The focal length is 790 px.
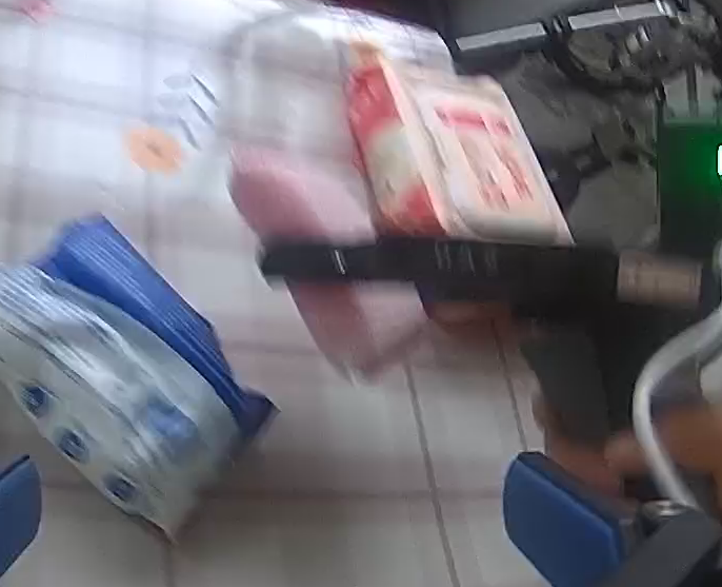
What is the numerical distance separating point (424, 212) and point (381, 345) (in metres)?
0.166

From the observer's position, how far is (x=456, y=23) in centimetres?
105.0

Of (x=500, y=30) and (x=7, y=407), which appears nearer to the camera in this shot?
(x=7, y=407)

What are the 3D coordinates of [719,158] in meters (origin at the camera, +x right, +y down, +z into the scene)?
(0.127, -0.046, 0.253)

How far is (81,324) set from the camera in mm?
300

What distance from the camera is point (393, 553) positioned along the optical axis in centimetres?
36.6

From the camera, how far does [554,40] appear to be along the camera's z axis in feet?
3.152

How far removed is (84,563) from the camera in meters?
0.290

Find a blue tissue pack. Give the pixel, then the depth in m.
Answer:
(117, 360), 0.300 m

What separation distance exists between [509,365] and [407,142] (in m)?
0.150

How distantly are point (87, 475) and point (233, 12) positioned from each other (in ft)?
1.226

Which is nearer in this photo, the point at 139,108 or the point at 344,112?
the point at 139,108

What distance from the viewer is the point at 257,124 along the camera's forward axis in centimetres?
49.1

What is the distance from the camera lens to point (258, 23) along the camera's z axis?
551 mm

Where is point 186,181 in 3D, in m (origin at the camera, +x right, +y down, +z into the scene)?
(-0.098, -0.063, 0.435)

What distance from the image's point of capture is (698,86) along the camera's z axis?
1.333 meters

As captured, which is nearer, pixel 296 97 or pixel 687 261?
pixel 687 261

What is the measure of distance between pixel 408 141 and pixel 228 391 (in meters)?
0.224
